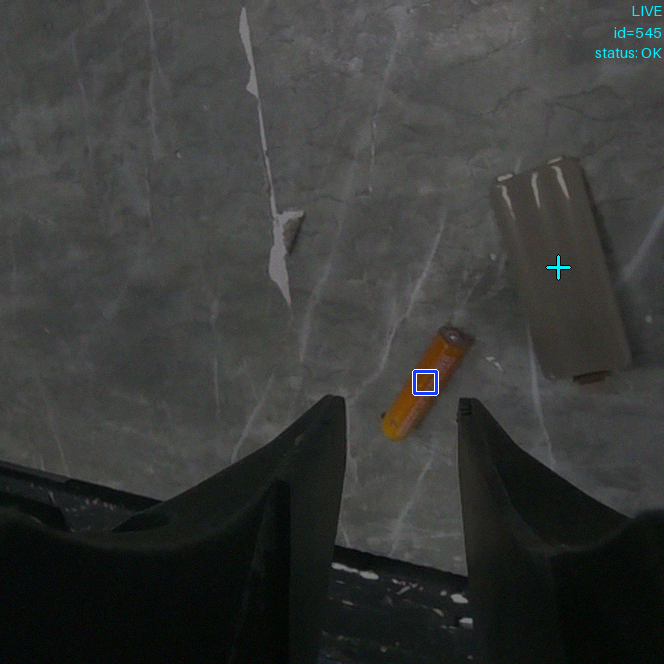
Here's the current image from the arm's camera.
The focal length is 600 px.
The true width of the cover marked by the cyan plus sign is 24 mm.
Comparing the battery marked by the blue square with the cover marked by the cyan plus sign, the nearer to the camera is the cover.
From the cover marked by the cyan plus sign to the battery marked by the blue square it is 56 mm.
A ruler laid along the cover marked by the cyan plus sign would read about 59 mm.
